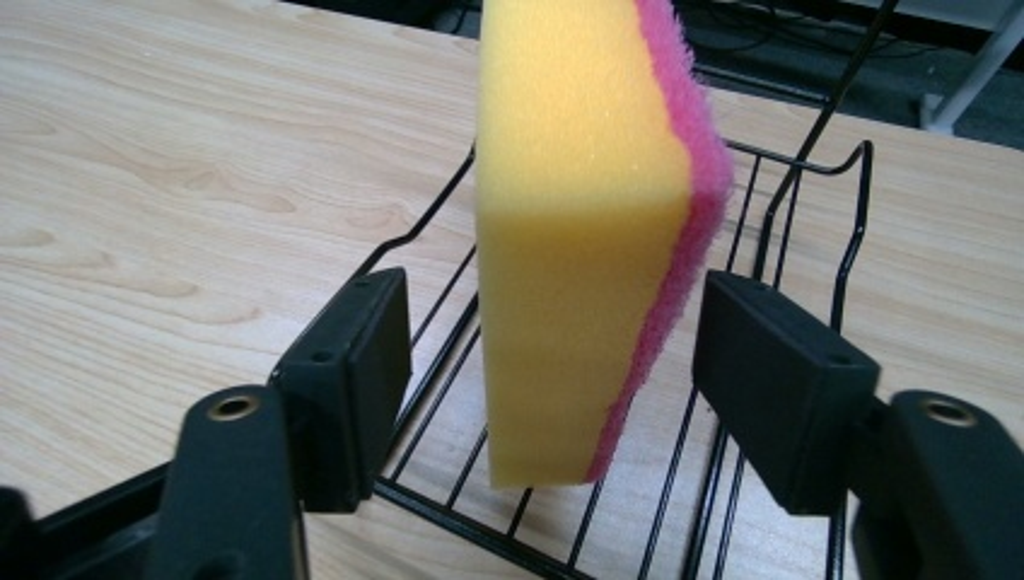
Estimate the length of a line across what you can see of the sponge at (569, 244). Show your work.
Actual size ~ 2.9 cm
Edge pixels: (479, 244), (711, 244)
Size in pixels = 711 - 479 = 232 px
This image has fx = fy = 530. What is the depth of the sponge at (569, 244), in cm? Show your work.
Depth = focal length * actual size / size in pixels = 530 * 2.9 / 232 = 6.6 cm
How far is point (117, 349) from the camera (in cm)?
21.1
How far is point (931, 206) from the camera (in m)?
0.259
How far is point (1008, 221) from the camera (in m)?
0.252
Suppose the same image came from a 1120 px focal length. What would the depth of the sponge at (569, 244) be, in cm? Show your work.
Depth = focal length * actual size / size in pixels = 1120 * 2.9 / 232 = 14.0 cm
